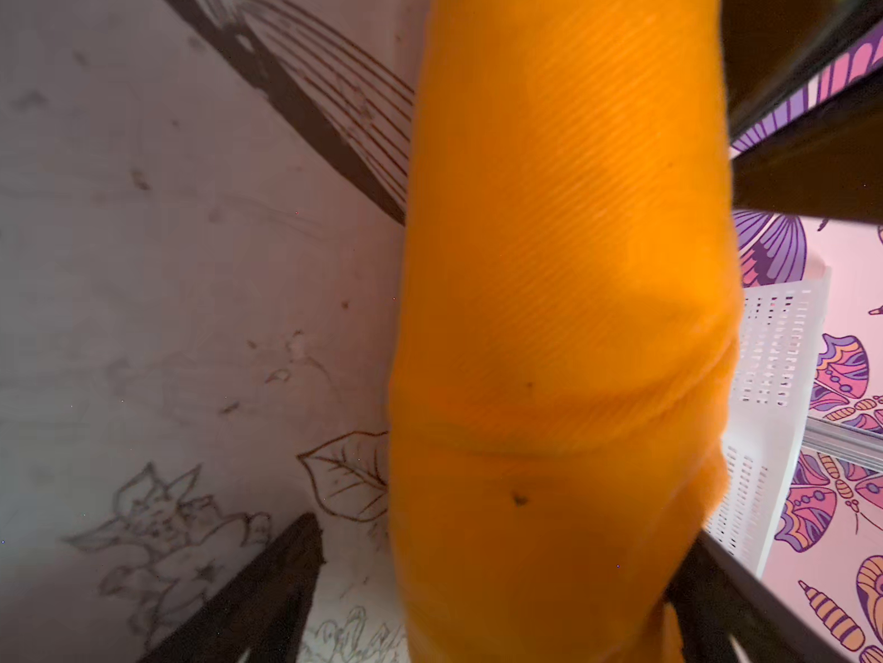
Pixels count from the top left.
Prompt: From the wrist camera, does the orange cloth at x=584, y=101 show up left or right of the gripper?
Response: right

